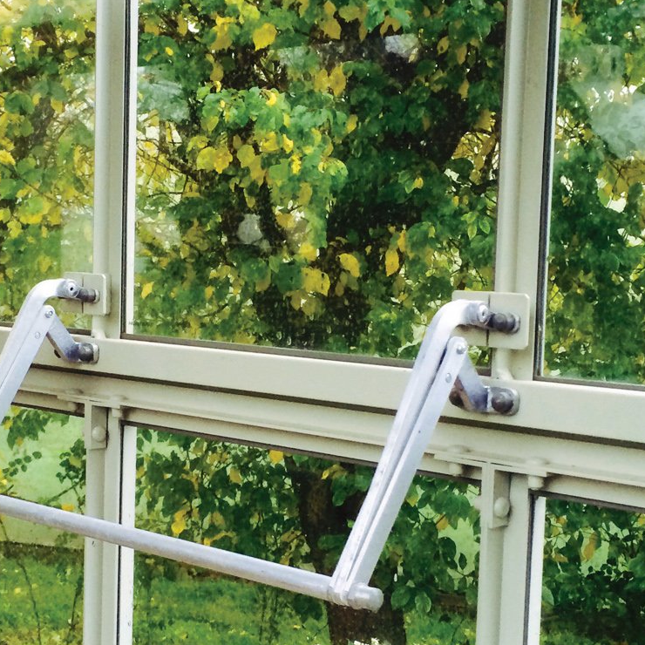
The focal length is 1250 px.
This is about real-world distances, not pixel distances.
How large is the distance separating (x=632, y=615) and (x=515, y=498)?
0.17 m

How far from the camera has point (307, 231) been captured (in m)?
1.64

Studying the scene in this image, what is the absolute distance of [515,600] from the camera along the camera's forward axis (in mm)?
1405

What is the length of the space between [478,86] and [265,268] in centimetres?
39

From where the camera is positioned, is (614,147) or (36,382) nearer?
(614,147)

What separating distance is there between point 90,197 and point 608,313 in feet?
2.89

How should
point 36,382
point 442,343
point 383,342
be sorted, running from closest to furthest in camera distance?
point 442,343 < point 383,342 < point 36,382

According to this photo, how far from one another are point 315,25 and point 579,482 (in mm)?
673

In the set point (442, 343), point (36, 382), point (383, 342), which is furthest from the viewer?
point (36, 382)

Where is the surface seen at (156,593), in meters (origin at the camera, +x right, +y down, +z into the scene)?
(-0.25, 0.40, 1.82)

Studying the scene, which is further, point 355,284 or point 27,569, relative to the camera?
point 27,569

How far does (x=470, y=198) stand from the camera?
4.86ft

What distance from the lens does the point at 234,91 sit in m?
1.71

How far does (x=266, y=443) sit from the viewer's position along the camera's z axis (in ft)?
5.45

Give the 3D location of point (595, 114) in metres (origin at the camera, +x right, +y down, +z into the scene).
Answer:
(0.29, -0.22, 1.37)

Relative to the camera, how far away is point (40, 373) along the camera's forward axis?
1.94 m

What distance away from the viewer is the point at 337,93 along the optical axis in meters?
1.60

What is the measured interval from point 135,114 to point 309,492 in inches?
24.7

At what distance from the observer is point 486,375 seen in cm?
144

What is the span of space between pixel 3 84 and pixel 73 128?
199 mm

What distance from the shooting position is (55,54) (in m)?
1.95

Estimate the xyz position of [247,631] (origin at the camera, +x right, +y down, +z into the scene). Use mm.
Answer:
(-103, 429, 1713)

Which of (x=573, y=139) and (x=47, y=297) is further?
(x=47, y=297)
